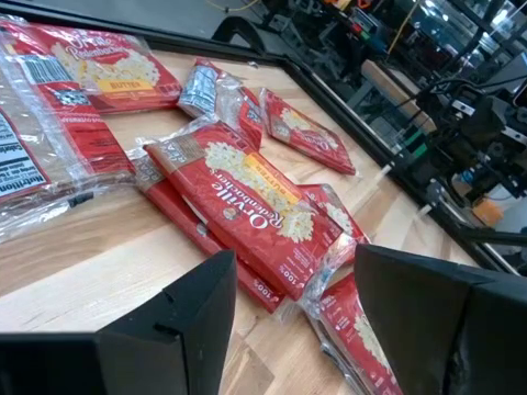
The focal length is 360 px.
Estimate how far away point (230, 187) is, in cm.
29.2
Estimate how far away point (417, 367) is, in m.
0.069
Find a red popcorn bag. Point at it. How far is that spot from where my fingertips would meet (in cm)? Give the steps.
Where the fingertips would meet: at (294, 263), depth: about 11.0 cm
Red popcorn bag: at (215, 93), depth: about 41.8 cm
Forward = object depth - fingertip depth = 41.8 - 11.0 = 30.8 cm
Right of the fingertips: about -6.3 cm
Down from the fingertips: about -14.6 cm
Distance = sqrt(forward^2 + right^2 + down^2) = sqrt(30.8^2 + (-6.3)^2 + (-14.6)^2) = 34.7 cm
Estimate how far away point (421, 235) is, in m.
0.594
